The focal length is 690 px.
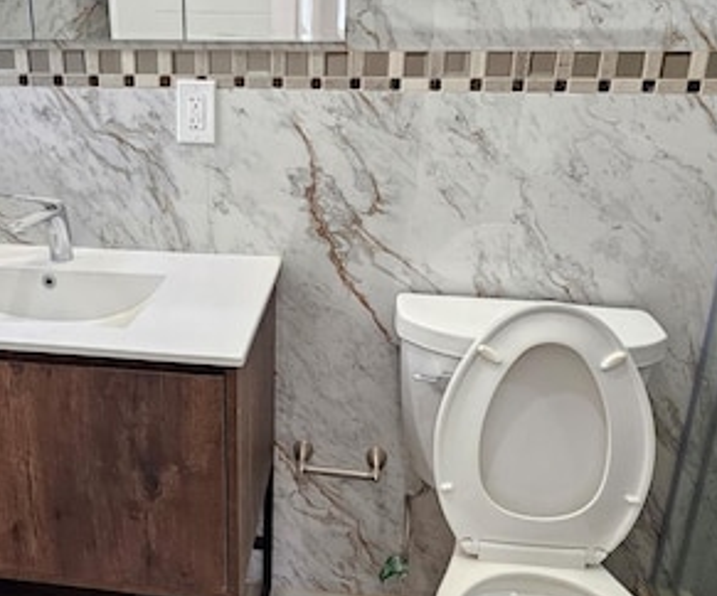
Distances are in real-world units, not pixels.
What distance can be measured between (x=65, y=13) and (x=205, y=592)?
114cm

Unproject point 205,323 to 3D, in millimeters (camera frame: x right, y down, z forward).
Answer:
(-265, 41, 1145)

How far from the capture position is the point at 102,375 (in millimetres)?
1059

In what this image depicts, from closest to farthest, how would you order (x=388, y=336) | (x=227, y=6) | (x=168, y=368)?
1. (x=168, y=368)
2. (x=227, y=6)
3. (x=388, y=336)

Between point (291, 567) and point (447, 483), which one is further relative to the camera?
point (291, 567)

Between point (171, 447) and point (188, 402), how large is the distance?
0.09 metres

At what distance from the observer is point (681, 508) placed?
165 centimetres

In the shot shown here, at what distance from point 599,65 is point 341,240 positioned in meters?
0.59

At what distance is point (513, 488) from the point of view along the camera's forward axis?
1.35 metres

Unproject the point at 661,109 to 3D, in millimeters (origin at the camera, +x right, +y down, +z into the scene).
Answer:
(561, -362, 1364)

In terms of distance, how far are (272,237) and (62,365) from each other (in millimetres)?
546

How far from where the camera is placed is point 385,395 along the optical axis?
62.0 inches

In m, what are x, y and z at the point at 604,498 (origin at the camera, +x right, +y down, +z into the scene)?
(0.43, 0.36, 1.34)

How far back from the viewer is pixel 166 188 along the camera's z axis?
142cm

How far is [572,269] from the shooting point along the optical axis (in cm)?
147

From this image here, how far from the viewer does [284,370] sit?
61.5 inches

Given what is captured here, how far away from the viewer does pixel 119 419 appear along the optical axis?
1.08 meters

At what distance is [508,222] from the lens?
56.8 inches

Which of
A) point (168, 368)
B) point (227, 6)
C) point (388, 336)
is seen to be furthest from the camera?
point (388, 336)

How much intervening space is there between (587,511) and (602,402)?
21 centimetres

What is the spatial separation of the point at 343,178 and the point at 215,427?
585 millimetres

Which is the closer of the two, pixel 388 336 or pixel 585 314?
pixel 585 314

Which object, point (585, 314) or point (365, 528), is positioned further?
point (365, 528)
